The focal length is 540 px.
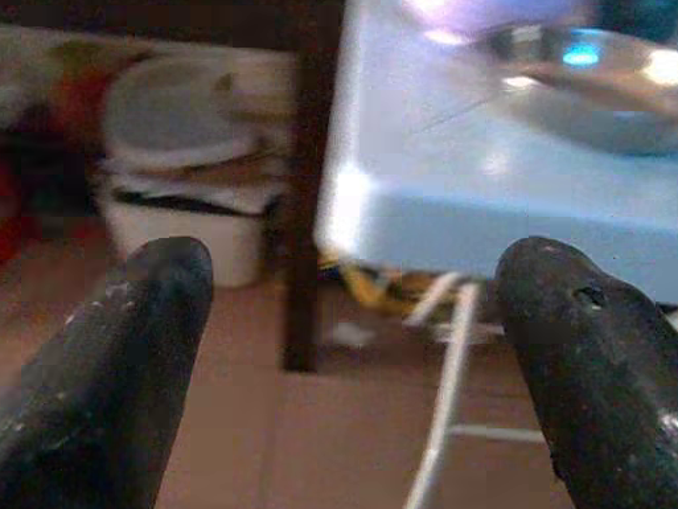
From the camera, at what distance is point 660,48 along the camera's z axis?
0.321 meters

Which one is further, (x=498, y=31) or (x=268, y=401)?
(x=268, y=401)

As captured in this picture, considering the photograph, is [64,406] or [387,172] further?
[387,172]

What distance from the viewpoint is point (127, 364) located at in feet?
0.208

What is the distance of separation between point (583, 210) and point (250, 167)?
33.55 inches

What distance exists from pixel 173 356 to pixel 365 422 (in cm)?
87.9

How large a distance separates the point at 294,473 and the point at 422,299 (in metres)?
0.348

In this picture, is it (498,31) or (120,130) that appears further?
(120,130)

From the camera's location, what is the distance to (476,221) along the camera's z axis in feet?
0.692

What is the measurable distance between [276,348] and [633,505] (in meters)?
0.963

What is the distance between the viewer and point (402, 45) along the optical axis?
36.8cm

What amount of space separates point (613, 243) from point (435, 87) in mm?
145

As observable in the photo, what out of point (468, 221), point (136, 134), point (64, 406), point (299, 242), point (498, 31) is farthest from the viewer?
point (136, 134)

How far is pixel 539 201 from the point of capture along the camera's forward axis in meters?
0.215

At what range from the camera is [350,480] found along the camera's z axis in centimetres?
84.9

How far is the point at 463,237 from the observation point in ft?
0.703

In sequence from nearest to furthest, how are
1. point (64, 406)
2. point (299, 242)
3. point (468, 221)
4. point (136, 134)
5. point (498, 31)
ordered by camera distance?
1. point (64, 406)
2. point (468, 221)
3. point (498, 31)
4. point (299, 242)
5. point (136, 134)

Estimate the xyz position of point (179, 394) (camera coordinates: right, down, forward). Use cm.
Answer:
(-2.5, 2.2, 8.4)

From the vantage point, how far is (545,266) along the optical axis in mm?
90

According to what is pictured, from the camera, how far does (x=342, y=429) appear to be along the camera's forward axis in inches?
35.56

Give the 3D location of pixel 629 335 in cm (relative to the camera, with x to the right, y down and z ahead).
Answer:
(3.6, 1.0, 6.9)

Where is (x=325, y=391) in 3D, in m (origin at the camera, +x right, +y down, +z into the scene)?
(-0.023, 0.241, 0.947)

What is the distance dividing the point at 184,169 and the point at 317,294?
0.357 metres
